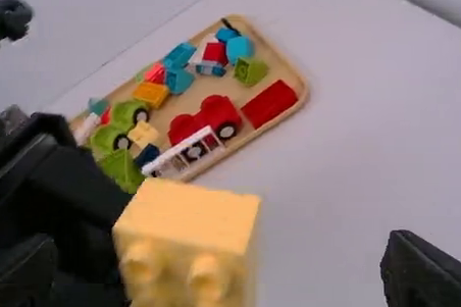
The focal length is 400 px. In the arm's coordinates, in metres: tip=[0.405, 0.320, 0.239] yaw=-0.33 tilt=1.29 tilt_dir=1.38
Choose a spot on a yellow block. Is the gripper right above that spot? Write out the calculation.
Yellow block: pixel (189, 251)
Going straight down, the gripper lands at: (222, 255)
Offset right in the picture ~ -0.006 m
Offset up in the picture ~ -0.001 m
Picture right, in the arm's axes = (cos(yaw), sin(yaw)) = (cos(-0.33), sin(-0.33)) = (0.946, -0.324)
Picture up, in the arm's axes = (-sin(yaw), cos(yaw)) = (0.324, 0.946)
Move = offset right * picture right + offset up * picture up = -0.006 * (0.946, -0.324) + (-0.001) * (0.324, 0.946) = (-0.006, 0.001) m
New position = tip + move = (0.405, 0.320) + (-0.006, 0.001) = (0.399, 0.321) m
Distance to move = sqrt((-0.006)**2 + 0.001**2) = 0.006 m
Lined up (within 0.02 m)? 0.006 < 0.02, so yes
